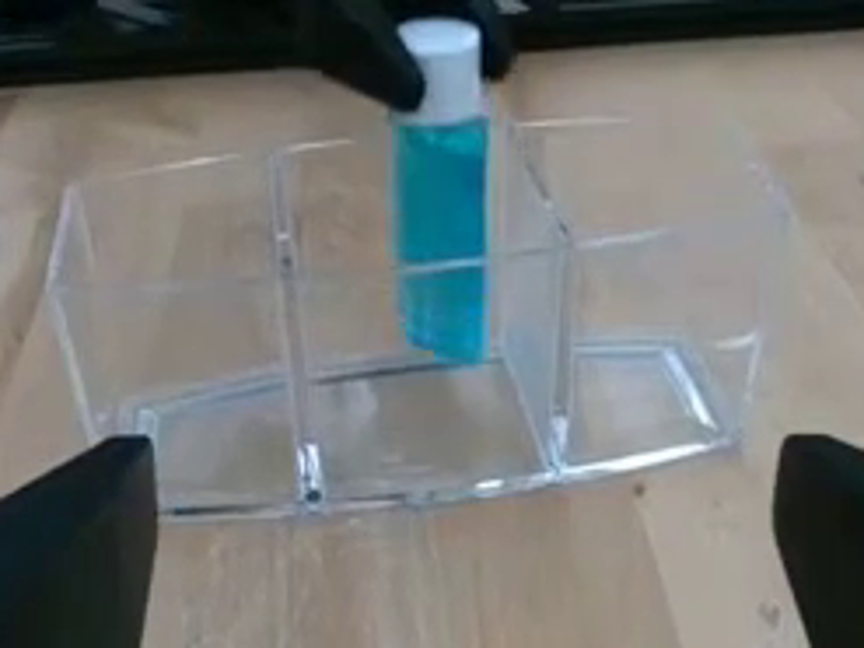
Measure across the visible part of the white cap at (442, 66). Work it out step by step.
Real size ≈ 2.6 cm
Edge pixels: (442, 19), (442, 124)
Size in pixels = 124 − 19 = 105 px
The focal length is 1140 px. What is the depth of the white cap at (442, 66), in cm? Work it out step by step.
Depth = focal length × real size ÷ size in pixels = 1140 × 2.6 ÷ 105 = 28.2 cm
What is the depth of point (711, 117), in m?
0.490
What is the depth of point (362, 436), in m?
0.336
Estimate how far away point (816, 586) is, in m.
0.099
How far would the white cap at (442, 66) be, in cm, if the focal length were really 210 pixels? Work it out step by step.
Depth = focal length × real size ÷ size in pixels = 210 × 2.6 ÷ 105 = 5.2 cm
